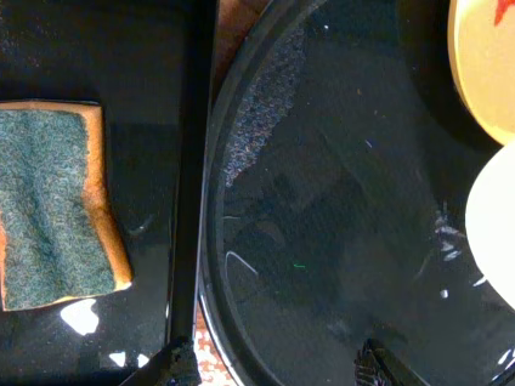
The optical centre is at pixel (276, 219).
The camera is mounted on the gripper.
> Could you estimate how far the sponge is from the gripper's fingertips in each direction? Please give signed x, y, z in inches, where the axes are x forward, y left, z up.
(3.1, 3.9, 1.7)
